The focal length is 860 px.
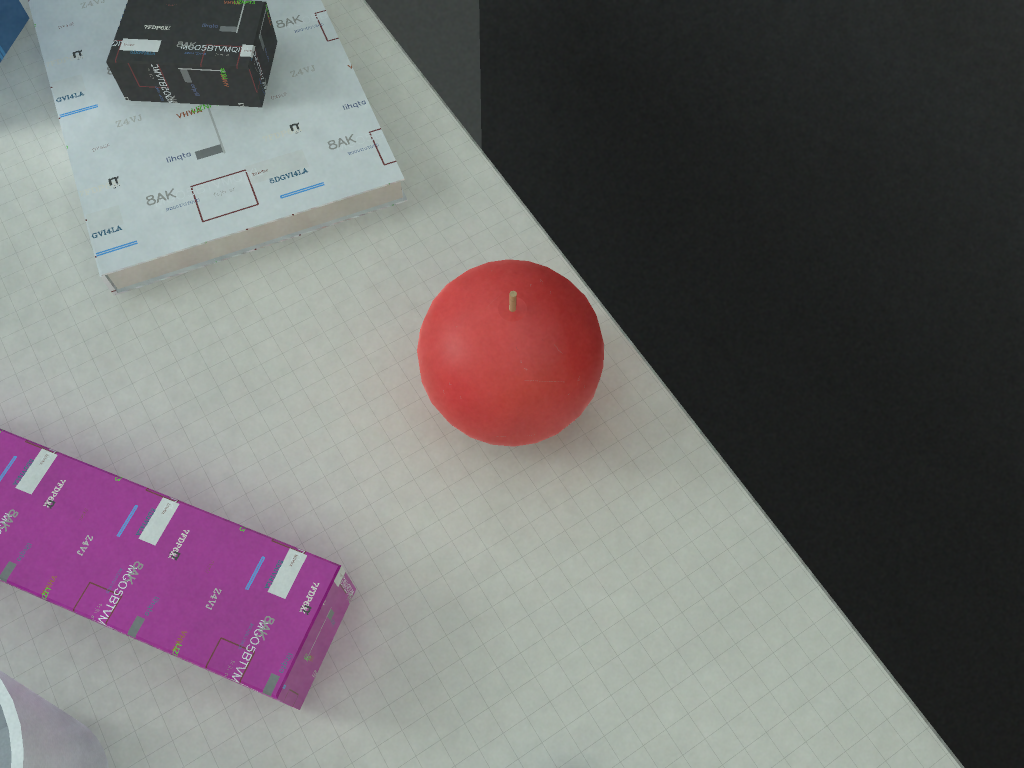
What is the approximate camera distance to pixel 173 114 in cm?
41.3

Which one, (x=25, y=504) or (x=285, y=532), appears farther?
(x=285, y=532)

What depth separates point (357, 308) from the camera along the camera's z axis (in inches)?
15.22

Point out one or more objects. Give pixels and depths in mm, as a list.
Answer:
- box (194, 52): 396 mm

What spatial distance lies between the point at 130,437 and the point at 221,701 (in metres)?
0.116

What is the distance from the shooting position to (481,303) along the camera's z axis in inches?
12.28

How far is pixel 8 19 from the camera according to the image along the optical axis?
44.5 cm

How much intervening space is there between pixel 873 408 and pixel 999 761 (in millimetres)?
344

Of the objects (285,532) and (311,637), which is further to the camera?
(285,532)

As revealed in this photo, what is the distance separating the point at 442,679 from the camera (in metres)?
0.318

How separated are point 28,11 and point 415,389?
312 millimetres

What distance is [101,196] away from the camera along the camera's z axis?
391 mm

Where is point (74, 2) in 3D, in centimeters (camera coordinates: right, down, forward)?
(-22.5, -19.6, 44.4)

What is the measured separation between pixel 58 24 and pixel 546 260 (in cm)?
27.8

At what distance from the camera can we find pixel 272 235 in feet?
1.307

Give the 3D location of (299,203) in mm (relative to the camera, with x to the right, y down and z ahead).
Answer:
(-96, -82, 391)

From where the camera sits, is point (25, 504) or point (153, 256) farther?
point (153, 256)

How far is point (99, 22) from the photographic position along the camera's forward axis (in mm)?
438
